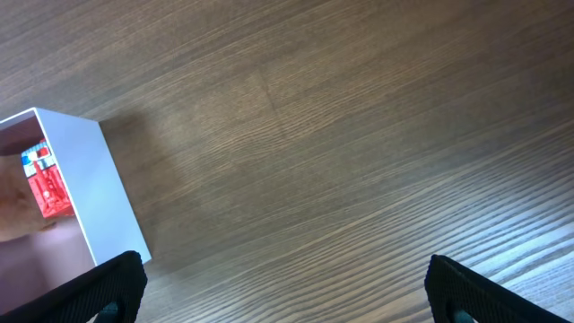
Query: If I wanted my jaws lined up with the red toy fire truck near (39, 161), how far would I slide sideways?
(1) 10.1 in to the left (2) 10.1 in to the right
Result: (1)
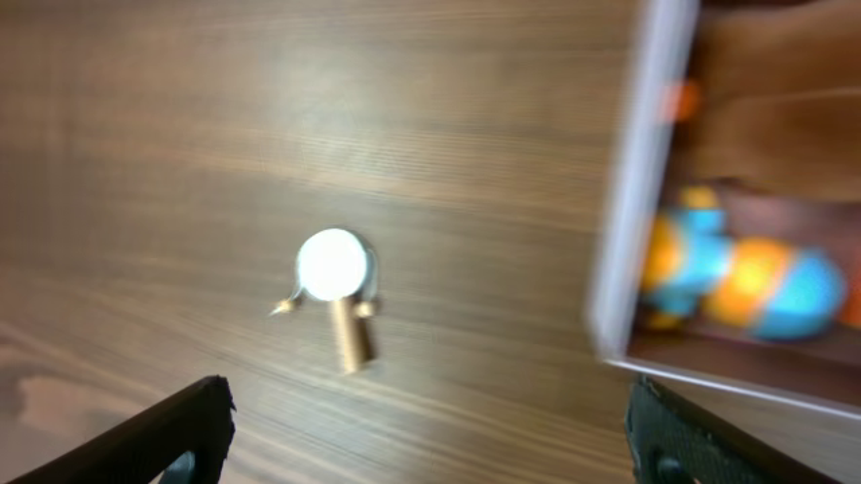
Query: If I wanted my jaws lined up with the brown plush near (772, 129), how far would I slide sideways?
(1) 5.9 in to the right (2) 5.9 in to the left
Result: (1)
